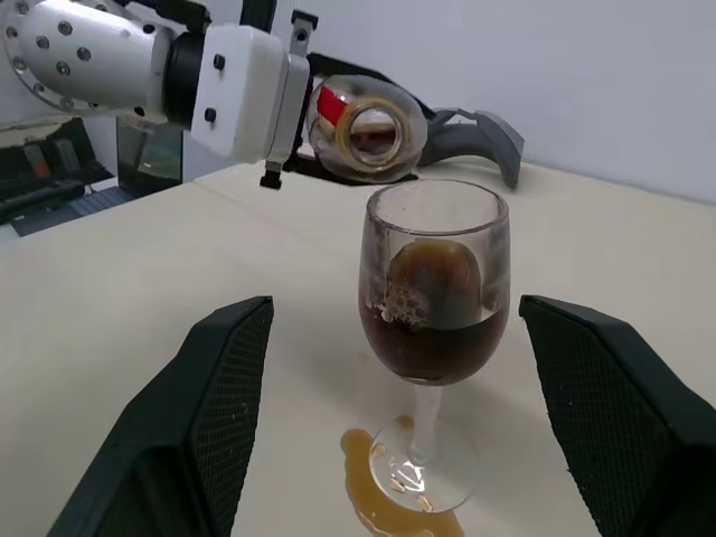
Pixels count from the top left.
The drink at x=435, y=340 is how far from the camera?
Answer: I'd say 18.0 cm.
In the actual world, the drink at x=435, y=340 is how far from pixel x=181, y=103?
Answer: roughly 16.0 cm
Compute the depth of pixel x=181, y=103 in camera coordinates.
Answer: Looks like 21.0 cm.
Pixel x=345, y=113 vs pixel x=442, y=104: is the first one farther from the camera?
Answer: no
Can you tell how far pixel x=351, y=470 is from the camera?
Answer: Roughly 25.0 cm from the viewpoint.
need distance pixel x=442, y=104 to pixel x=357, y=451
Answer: Estimated: 60.2 cm.
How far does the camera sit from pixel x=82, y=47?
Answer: Estimated at 19.5 cm.
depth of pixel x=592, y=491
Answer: About 7.5 cm from the camera.
